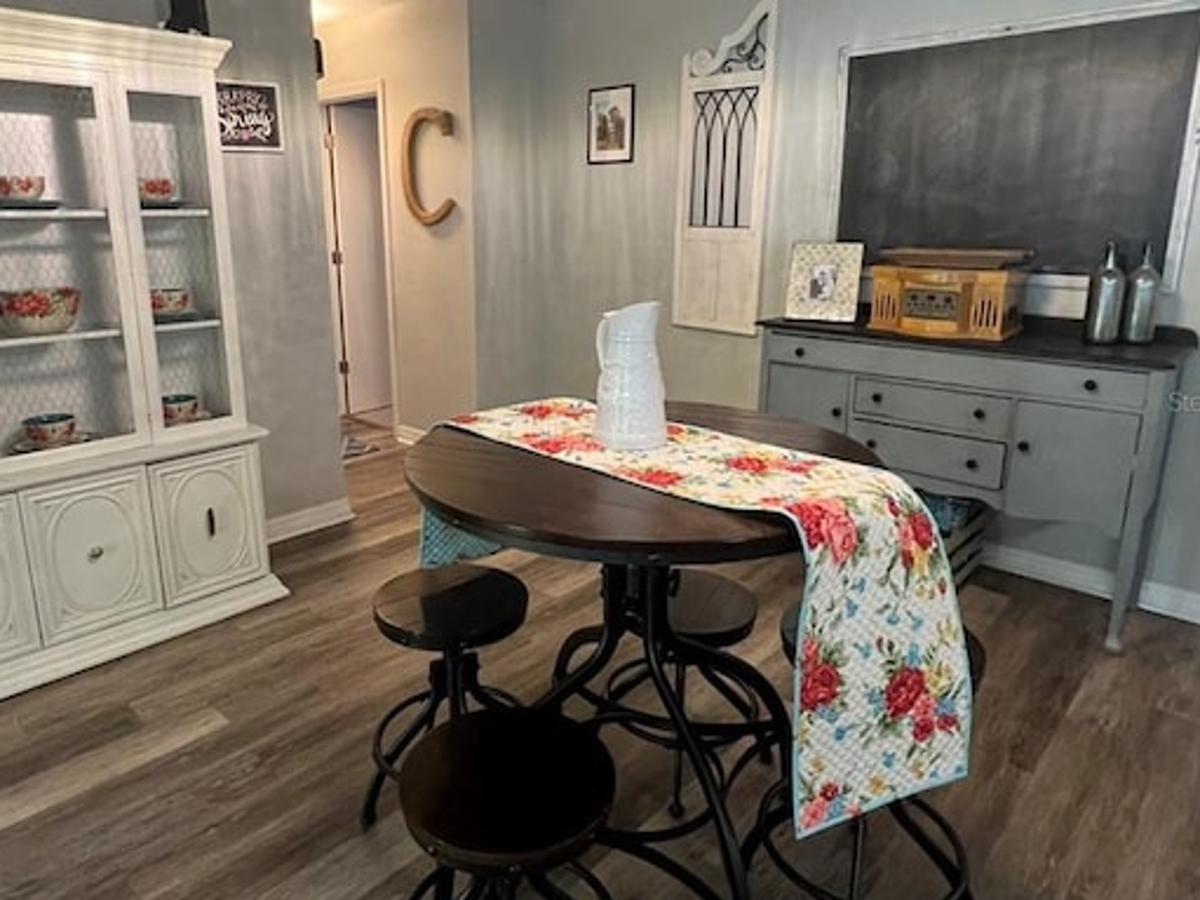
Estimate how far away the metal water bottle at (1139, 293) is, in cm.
257.6
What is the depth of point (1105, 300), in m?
2.609
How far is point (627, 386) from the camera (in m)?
1.707
